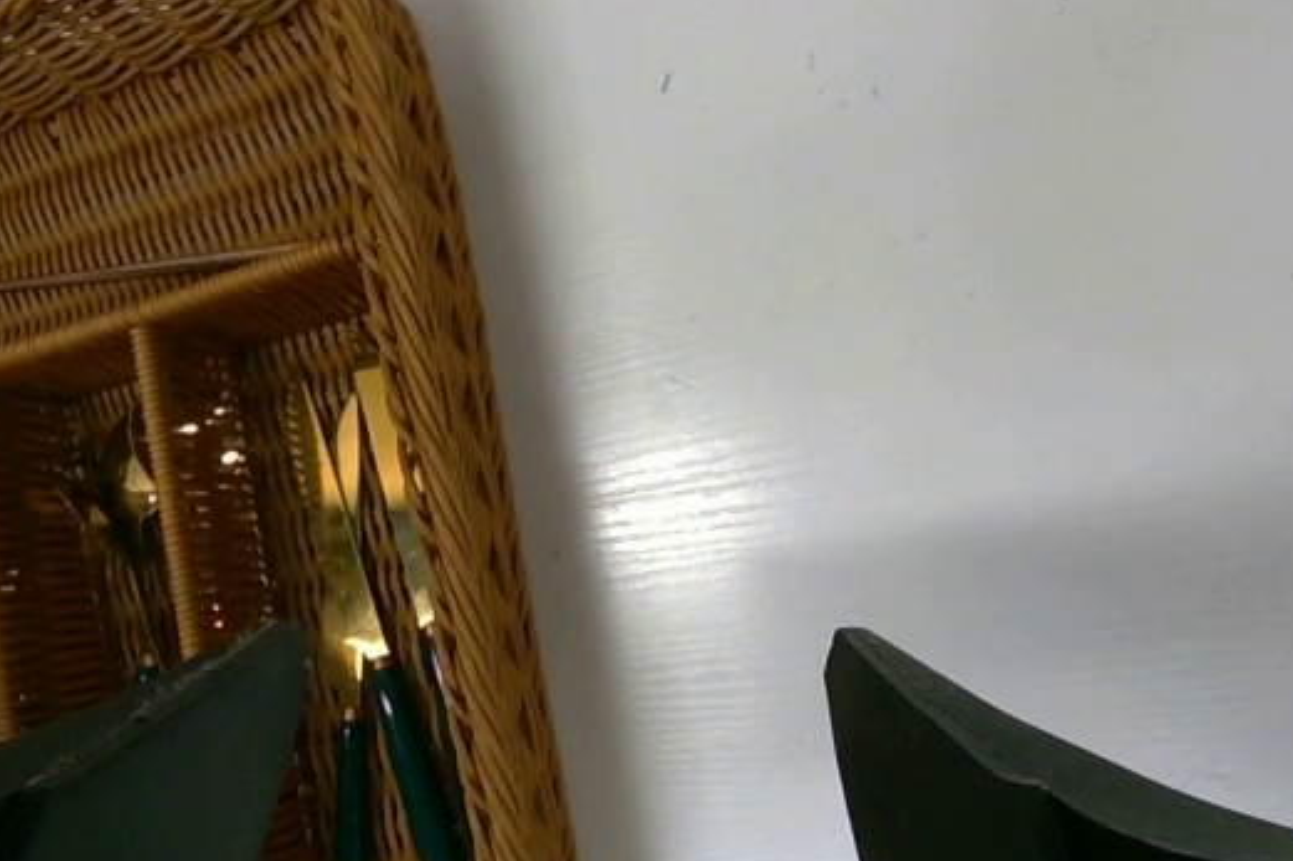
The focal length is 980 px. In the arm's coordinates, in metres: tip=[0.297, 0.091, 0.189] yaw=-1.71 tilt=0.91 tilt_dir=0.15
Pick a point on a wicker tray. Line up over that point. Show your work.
Wicker tray: pixel (142, 98)
Spot straight below the gripper: (770, 579)
Error right in the image: about -0.240 m
Error up in the image: about 0.182 m
Image right, in the arm's axes = (cos(yaw), sin(yaw)) = (cos(-1.71), sin(-1.71)) = (-0.139, -0.990)
Image up, in the arm's axes = (-sin(yaw), cos(yaw)) = (0.990, -0.139)
Move = error right * image right + error up * image up = -0.240 * (-0.139, -0.990) + 0.182 * (0.990, -0.139) = (0.214, 0.212) m
Target = tip + move = (0.297, 0.091) + (0.214, 0.212) = (0.511, 0.303) m
Distance to move = sqrt(0.214^2 + 0.212^2) = 0.301 m
Lined up before moving (within 0.02 m)? 0.301 >= 0.02, so no
